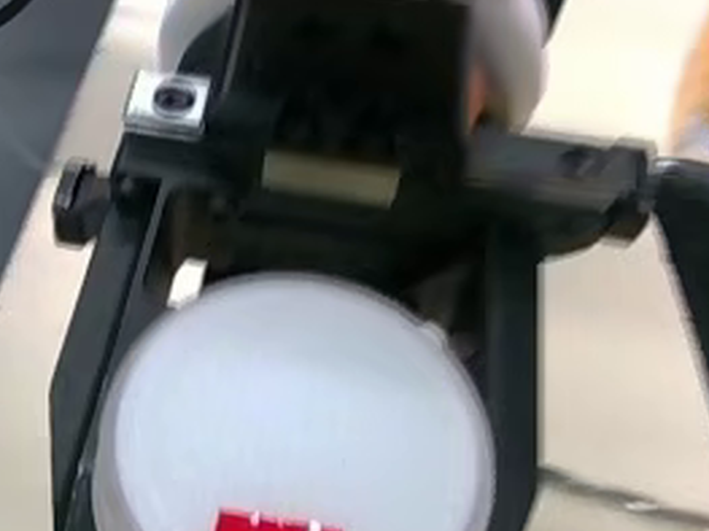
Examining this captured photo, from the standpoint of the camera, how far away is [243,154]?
0.462 feet

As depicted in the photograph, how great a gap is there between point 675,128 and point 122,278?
306mm

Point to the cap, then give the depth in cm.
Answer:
(292, 497), 10.1 cm

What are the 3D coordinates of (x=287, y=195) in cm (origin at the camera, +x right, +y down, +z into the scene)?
(-0.9, -1.0, 14.3)

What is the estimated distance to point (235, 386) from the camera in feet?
0.352

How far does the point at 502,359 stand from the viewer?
13.8 cm

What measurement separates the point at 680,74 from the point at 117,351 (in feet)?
1.092

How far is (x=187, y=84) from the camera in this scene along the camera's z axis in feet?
0.475

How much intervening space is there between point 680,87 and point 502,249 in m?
0.288

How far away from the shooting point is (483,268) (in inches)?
5.85

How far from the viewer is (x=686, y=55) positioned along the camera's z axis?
0.431 meters

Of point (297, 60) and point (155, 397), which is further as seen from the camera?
point (297, 60)

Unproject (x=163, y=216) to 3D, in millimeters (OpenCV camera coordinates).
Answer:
(-26, -7, 142)

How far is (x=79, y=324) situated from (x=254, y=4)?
0.047 m

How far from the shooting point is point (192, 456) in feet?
0.335

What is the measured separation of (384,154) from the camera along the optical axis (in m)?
0.139
